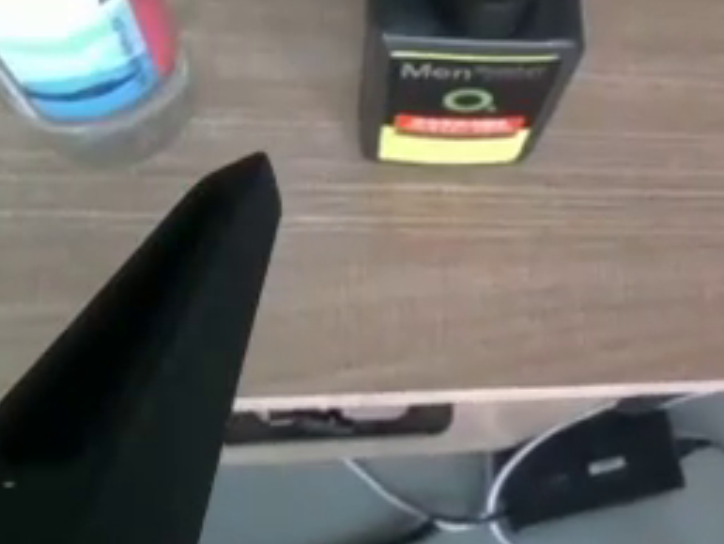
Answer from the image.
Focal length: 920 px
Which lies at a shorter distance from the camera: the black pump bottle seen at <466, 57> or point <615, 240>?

The black pump bottle seen at <466, 57>

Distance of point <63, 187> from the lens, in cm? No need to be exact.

35 centimetres

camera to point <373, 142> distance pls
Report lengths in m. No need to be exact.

0.34 metres

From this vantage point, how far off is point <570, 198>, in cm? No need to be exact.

36 centimetres

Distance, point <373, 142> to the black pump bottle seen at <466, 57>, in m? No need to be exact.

0.08 metres

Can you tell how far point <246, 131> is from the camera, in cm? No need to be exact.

36 centimetres

